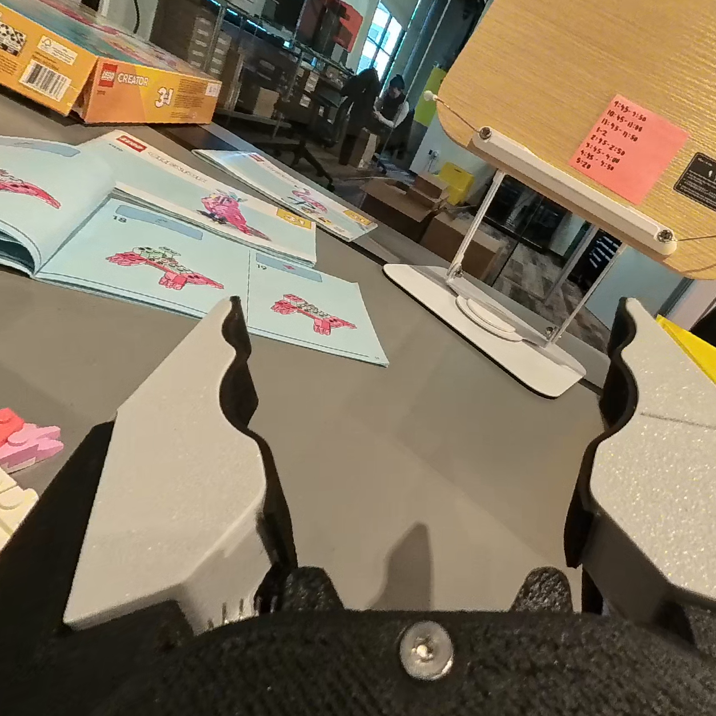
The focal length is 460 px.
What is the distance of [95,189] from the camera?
0.314m

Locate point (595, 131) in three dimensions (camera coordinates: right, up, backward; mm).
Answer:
(226, 215, -391)

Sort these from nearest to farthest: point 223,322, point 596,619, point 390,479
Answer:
point 596,619, point 223,322, point 390,479

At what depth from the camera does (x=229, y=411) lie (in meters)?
0.099

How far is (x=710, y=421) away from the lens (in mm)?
76

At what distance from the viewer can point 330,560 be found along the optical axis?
185 millimetres

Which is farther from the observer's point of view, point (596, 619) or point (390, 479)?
point (390, 479)

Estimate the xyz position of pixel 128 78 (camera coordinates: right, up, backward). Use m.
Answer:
(-0.213, 0.271, -0.467)

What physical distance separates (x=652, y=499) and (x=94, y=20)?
0.717 metres

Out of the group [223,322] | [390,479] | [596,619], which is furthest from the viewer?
[390,479]

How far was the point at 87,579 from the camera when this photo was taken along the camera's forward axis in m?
0.069

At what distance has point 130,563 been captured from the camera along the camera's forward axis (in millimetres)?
70

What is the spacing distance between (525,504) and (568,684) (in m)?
0.231

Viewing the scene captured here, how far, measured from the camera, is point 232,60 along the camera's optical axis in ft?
11.973

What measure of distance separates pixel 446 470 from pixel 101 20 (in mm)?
656

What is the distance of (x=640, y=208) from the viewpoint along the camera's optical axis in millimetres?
380

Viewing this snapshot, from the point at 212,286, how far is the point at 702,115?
0.437 m

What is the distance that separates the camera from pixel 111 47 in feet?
1.577

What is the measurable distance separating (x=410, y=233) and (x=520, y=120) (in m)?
2.707

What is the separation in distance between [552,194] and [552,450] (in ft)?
0.805

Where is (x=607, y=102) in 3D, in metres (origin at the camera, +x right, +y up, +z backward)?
(0.236, 0.243, -0.387)
